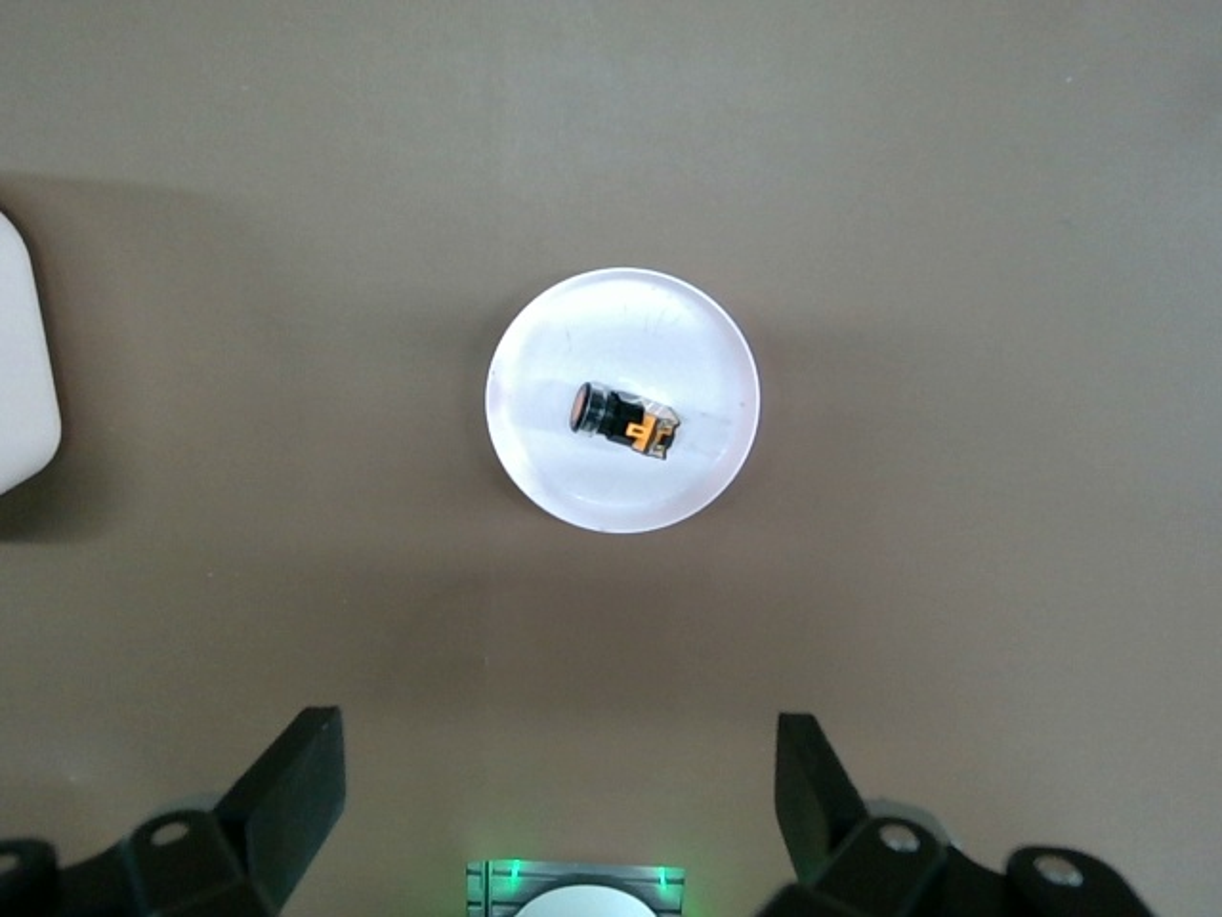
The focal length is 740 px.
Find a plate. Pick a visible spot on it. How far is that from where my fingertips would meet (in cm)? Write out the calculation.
Where the fingertips would meet: pixel (567, 731), depth ≈ 16.4 cm
Plate: pixel (631, 329), depth ≈ 50.2 cm
Forward = object depth - fingertip depth = 50.2 - 16.4 = 33.8 cm
Right of the fingertips ≈ 2.1 cm
Down from the fingertips ≈ -15.0 cm
Distance = √(forward² + right² + down²) = √(33.8² + 2.1² + (-15.0)²) = 37.0 cm
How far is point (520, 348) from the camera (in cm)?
49.9
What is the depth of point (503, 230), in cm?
48.2
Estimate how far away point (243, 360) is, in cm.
51.0
